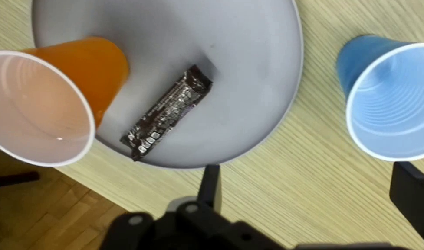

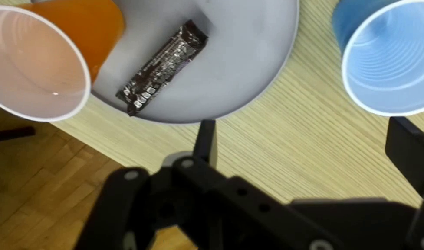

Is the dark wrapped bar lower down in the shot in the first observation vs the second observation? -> yes
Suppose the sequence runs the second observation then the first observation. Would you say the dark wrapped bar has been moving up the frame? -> no
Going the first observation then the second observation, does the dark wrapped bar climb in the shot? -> yes
